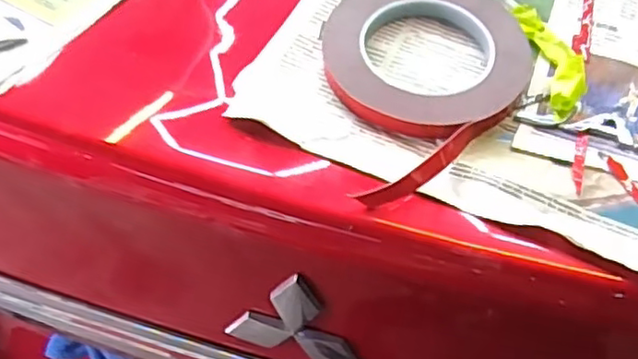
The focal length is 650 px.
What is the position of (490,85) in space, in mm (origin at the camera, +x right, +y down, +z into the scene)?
(102, -55, 378)

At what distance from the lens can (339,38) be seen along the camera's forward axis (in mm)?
399

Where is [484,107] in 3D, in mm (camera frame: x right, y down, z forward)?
(96, -42, 371)

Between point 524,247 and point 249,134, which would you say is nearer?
point 524,247

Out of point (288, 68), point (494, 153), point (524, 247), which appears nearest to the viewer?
point (524, 247)

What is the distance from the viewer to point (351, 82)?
0.384m

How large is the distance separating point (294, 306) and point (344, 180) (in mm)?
99

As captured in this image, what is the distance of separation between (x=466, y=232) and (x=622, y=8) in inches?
8.45

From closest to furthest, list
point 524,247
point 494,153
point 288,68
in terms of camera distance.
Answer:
1. point 524,247
2. point 494,153
3. point 288,68

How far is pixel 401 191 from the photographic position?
340 mm

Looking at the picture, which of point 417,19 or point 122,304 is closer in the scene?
point 417,19

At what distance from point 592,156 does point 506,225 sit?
7.2 cm

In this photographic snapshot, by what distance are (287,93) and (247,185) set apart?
0.210 feet

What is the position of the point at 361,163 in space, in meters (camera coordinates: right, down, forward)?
(0.024, -0.008, 0.350)

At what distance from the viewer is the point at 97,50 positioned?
16.21 inches

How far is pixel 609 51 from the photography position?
407 millimetres

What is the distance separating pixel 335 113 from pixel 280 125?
3.2cm

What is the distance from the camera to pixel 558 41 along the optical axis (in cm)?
41.1

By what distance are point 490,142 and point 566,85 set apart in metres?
0.058

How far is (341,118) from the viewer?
374 mm

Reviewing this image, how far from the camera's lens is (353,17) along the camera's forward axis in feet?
1.338

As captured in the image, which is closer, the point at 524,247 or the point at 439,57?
the point at 524,247

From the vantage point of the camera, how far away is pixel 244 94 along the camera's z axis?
37.7 centimetres
